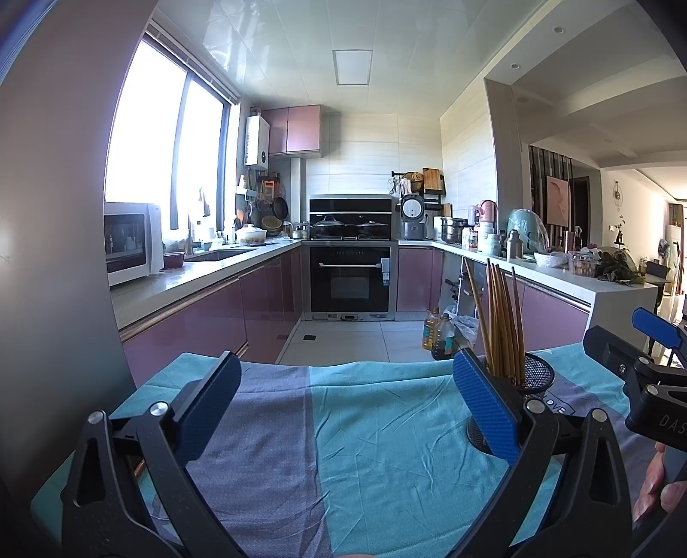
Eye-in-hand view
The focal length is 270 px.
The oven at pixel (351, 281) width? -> 83.4 centimetres wide.
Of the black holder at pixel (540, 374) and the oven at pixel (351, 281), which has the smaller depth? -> I'd say the black holder.
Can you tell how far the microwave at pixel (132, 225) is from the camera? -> The camera is 57.3 centimetres from the microwave at pixel (132, 225).
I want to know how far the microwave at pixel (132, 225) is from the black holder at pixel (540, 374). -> Looks like 94.2 centimetres.
